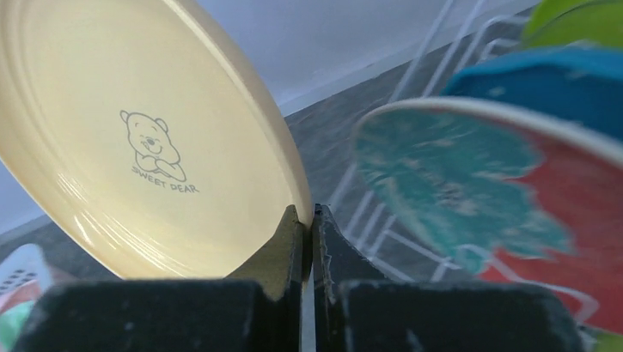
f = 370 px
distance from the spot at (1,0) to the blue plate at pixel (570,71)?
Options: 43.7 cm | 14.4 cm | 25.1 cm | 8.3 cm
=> 25.1 cm
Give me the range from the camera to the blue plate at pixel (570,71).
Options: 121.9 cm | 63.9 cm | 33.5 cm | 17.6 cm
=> 17.6 cm
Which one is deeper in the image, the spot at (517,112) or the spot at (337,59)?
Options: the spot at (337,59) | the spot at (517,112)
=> the spot at (337,59)
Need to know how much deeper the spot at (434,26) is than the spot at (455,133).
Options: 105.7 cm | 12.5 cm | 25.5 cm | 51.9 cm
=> 25.5 cm
